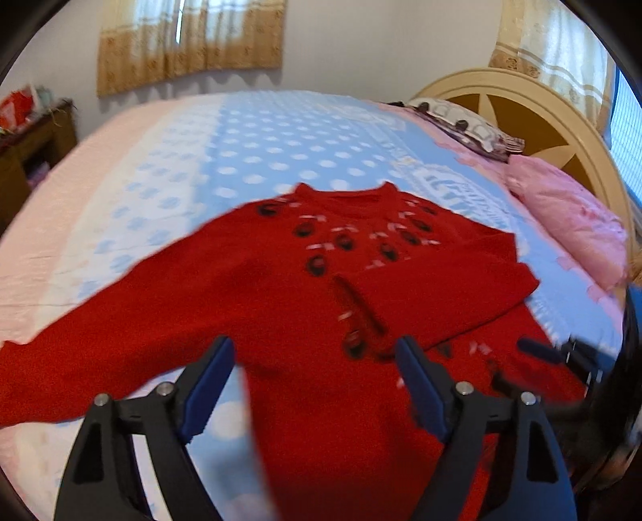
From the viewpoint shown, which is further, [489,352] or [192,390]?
[489,352]

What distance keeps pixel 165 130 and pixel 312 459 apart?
2.362 ft

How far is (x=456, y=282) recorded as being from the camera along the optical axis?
0.238 m

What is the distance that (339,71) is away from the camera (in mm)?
1492

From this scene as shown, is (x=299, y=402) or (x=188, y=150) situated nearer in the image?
(x=299, y=402)

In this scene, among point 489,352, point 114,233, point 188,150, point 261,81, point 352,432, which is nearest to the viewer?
point 352,432

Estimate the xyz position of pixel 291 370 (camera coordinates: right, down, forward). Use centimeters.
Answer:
(-1.6, 6.9, 16.6)

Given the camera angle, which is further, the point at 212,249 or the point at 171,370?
the point at 212,249

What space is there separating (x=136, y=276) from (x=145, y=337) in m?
0.079

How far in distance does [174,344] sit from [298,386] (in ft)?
0.326

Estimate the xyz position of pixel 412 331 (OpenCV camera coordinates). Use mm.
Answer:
(85, 50, 196)

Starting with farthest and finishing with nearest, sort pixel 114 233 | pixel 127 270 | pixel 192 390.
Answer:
pixel 114 233 → pixel 127 270 → pixel 192 390

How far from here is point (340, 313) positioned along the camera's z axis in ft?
0.693

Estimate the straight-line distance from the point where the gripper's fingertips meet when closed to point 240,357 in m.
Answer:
0.070

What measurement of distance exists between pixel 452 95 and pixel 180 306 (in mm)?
1727

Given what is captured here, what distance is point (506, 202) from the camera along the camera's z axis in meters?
0.489

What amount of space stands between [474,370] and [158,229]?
0.379 metres

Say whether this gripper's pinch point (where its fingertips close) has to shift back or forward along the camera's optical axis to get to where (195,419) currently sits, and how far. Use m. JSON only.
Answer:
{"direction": "back", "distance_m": 0.065}

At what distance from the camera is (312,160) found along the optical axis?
415 millimetres

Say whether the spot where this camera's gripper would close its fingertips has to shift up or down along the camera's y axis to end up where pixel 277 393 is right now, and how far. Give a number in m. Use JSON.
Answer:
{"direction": "down", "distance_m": 0.048}

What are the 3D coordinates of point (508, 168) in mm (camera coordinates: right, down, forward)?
(615, -332, 540)

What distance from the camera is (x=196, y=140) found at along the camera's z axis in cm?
43.0

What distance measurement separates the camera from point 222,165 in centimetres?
37.0

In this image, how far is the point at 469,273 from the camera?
0.250 m

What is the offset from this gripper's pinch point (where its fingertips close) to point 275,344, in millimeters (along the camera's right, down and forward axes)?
(-29, 19, 49)

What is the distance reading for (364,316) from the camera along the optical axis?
211mm

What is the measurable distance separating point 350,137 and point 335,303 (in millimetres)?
481
